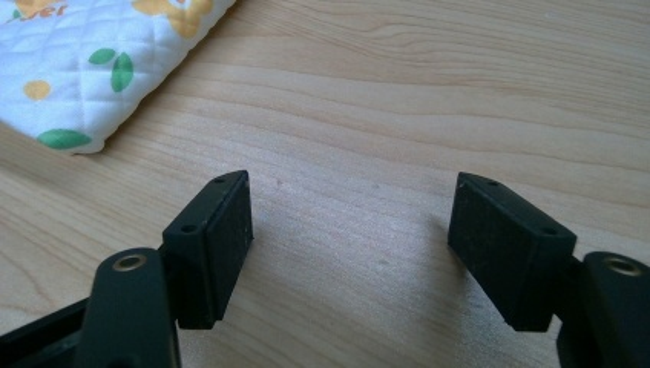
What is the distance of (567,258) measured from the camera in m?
0.061

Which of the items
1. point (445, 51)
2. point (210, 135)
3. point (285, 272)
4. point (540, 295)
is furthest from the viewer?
point (445, 51)

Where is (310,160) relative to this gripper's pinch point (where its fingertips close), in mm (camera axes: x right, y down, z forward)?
(-14, -15, 7)

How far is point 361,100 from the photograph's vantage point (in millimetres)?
133

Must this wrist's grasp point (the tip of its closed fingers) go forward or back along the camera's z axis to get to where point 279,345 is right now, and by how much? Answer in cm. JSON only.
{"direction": "back", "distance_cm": 2.1}

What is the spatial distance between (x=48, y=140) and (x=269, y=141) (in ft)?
0.228

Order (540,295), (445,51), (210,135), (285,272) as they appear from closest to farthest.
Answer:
1. (540,295)
2. (285,272)
3. (210,135)
4. (445,51)

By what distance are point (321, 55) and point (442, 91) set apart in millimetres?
53

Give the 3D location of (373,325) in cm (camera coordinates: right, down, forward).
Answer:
(1.4, 4.0, 9.4)

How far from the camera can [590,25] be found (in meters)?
0.155

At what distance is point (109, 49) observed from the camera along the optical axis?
0.114 metres

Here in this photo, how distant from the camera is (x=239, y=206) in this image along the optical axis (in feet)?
0.272

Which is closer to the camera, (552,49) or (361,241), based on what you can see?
(361,241)

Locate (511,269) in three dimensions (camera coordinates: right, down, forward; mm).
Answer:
(38, 17, 67)

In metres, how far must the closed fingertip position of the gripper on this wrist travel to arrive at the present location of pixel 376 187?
0.010

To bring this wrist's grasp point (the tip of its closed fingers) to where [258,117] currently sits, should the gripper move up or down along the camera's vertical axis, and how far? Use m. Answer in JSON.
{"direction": "up", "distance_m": 0.032}

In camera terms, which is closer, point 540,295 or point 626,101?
point 540,295

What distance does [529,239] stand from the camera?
62 mm

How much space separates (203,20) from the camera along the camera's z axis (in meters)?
0.136

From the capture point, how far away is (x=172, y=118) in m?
0.128

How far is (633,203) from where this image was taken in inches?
4.39

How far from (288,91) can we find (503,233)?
0.317 ft

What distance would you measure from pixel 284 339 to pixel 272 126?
0.074 m

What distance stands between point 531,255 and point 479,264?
1.8 centimetres

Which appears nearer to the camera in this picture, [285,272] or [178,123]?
[285,272]

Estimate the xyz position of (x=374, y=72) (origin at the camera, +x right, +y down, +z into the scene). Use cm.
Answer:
(2.1, -4.7, 14.0)

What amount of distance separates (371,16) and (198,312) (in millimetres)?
148
